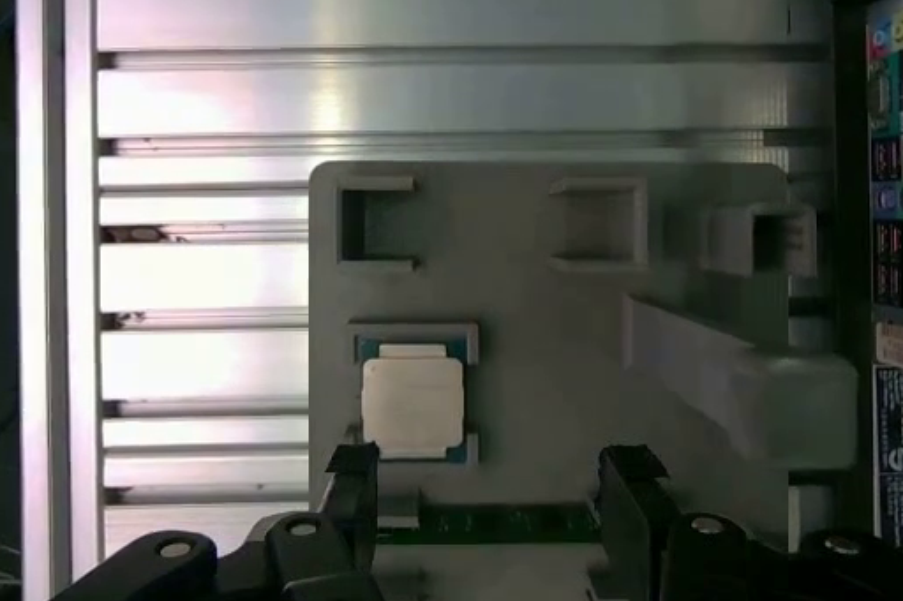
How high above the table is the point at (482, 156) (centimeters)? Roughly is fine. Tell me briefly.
It's 0 centimetres up.
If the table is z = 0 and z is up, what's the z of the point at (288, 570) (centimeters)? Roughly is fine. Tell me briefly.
It's 23 centimetres up.
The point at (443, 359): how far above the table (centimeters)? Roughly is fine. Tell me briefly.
It's 2 centimetres up.
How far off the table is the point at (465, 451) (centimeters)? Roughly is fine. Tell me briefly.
Its height is 2 centimetres.
